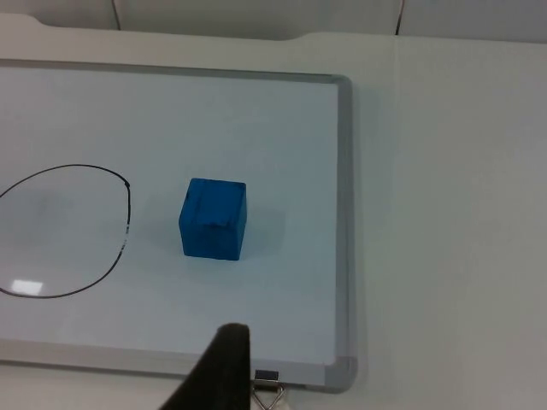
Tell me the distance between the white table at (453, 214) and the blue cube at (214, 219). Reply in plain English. In the real scene, the white table at (453, 214) and the blue cube at (214, 219) are separated by 0.233 m, point to point.
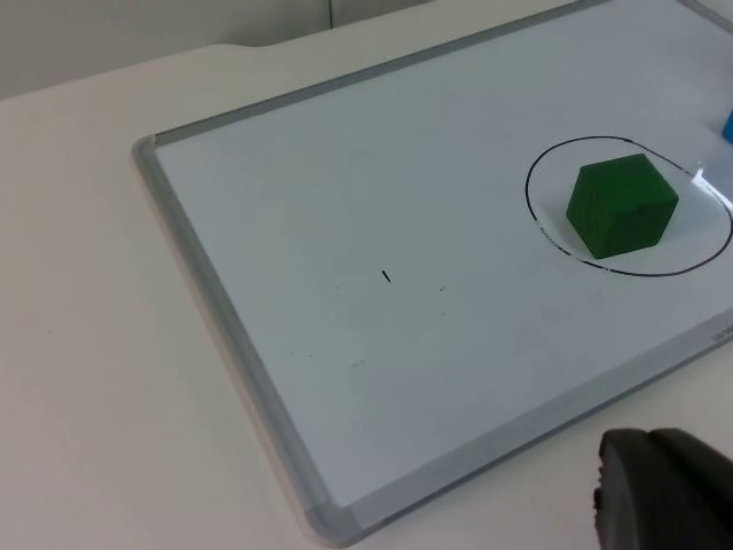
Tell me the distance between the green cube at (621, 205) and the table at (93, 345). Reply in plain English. In the real scene, the green cube at (621, 205) and the table at (93, 345) are separated by 0.369 m, point to point.
